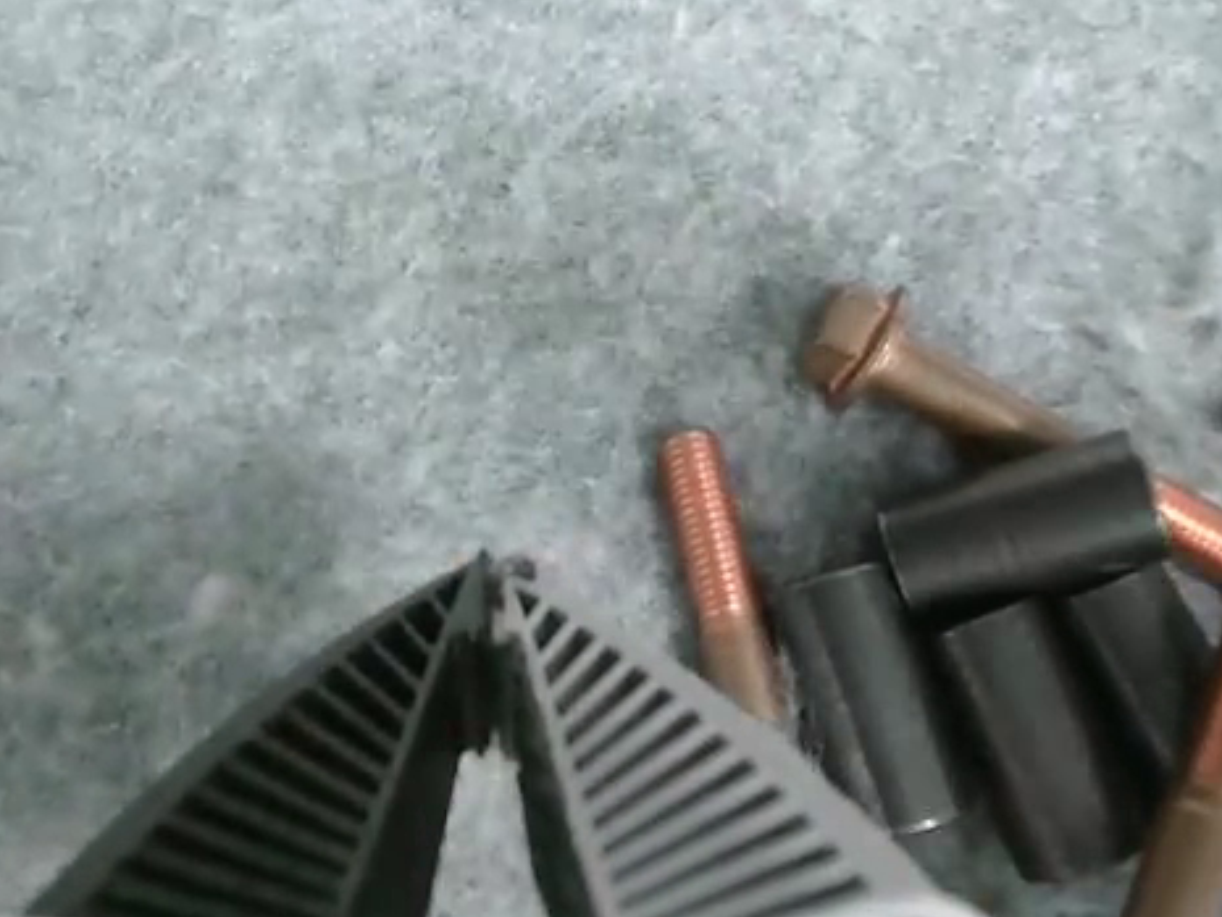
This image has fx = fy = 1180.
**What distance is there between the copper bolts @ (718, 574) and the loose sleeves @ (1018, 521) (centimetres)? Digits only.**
3.9

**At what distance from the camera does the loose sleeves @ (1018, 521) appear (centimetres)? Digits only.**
15.4

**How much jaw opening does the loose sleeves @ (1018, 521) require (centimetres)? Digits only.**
1.7

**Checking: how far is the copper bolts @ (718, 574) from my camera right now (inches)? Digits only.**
6.4

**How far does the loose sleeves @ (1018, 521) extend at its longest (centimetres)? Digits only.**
3.3

